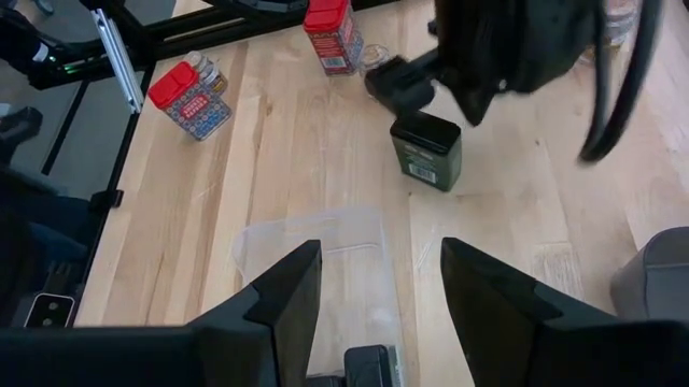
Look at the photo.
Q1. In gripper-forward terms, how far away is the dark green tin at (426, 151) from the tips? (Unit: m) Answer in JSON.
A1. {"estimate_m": 0.199}

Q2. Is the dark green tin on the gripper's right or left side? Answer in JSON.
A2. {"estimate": "right"}

